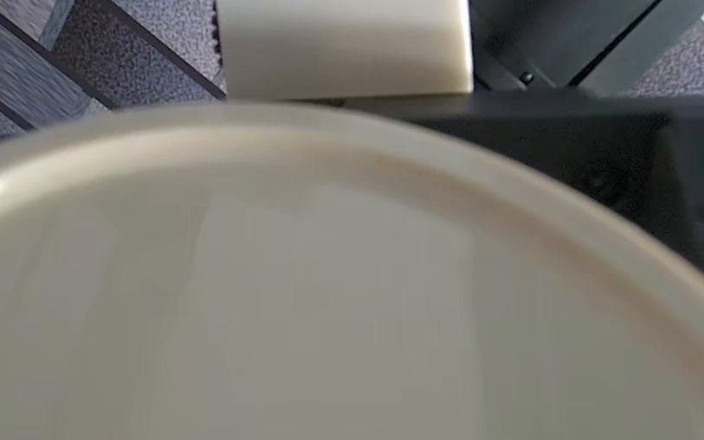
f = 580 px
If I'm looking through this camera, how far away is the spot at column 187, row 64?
63.6 cm
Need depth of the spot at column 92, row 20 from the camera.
61.1 cm
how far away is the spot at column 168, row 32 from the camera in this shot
62.0 cm
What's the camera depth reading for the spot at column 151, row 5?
60.7 cm
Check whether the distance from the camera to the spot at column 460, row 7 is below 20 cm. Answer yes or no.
Yes
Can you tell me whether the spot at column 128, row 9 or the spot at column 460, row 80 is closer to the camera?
The spot at column 460, row 80
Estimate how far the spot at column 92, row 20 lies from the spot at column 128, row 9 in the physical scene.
4.6 cm
